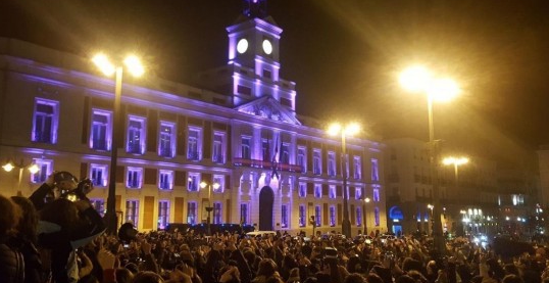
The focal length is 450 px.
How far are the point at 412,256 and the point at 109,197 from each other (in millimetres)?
8618

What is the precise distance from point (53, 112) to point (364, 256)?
31455mm

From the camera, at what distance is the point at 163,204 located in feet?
136

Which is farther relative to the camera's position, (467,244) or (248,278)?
(467,244)

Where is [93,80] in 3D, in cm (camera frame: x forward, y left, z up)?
(3719, 1472, 497)

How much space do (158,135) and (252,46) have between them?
56.6ft

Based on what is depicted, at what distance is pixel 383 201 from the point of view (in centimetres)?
6874

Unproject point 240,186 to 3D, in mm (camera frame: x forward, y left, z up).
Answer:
(47280, 3558, -4683)

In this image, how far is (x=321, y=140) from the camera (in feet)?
198

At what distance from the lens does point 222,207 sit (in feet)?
150

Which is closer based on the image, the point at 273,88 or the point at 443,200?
the point at 273,88

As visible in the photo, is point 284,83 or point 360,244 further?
point 284,83

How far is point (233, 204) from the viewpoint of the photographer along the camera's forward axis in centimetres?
4642

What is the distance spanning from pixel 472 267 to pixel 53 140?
1278 inches

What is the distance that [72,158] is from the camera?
35.8m

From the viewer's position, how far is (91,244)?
729 centimetres

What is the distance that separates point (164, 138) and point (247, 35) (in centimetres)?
1781

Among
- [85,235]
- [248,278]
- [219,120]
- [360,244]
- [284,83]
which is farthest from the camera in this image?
[284,83]

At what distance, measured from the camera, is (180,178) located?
42913mm

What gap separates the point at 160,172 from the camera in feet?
137

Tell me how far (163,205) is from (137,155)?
5.17 meters

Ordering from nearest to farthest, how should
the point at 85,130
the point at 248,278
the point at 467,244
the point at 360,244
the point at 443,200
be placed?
the point at 248,278 < the point at 360,244 < the point at 467,244 < the point at 85,130 < the point at 443,200

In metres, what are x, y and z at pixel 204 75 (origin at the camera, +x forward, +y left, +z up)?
(52.47, 8.04, 7.63)
